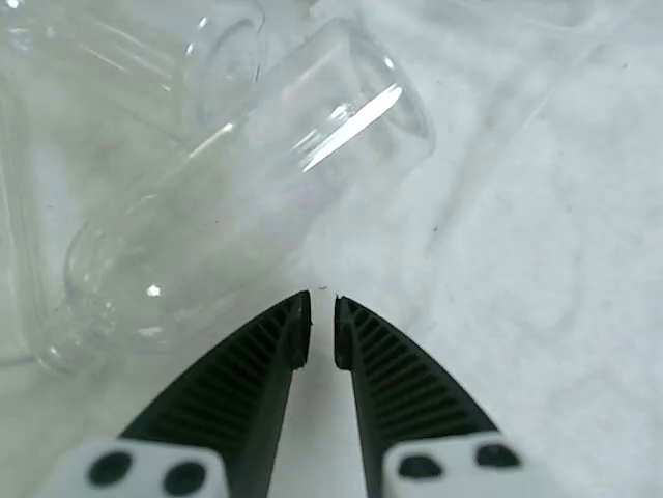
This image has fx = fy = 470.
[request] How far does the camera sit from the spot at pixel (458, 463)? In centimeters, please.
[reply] 7.3 cm
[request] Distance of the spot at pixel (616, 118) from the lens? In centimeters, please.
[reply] 16.8 cm
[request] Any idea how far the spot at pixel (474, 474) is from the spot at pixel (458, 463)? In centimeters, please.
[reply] 0.3 cm
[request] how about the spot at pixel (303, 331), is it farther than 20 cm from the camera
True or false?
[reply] false
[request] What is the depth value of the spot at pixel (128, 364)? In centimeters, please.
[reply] 16.3 cm
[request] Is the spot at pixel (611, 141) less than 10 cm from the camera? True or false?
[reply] false
